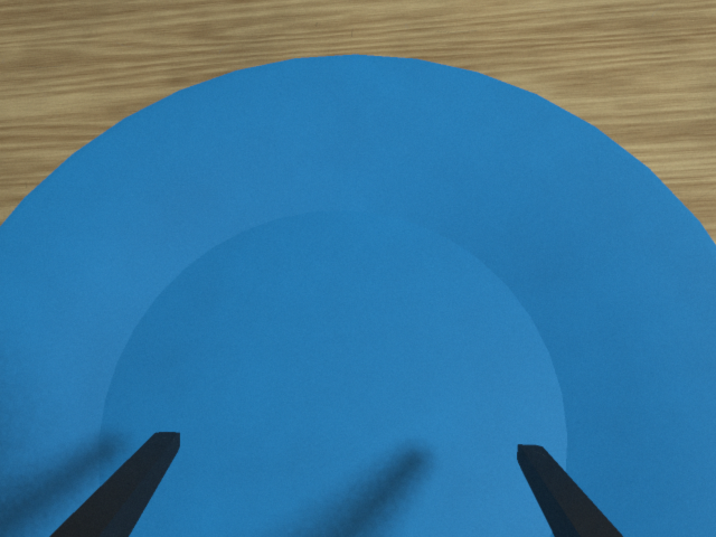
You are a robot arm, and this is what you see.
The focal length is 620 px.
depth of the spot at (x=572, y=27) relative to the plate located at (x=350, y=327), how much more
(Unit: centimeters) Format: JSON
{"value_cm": 4.3}
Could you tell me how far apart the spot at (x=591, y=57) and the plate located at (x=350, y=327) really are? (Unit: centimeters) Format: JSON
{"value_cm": 13.4}
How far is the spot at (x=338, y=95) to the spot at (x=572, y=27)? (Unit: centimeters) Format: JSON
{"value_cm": 9.6}
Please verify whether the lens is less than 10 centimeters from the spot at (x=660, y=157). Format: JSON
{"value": false}
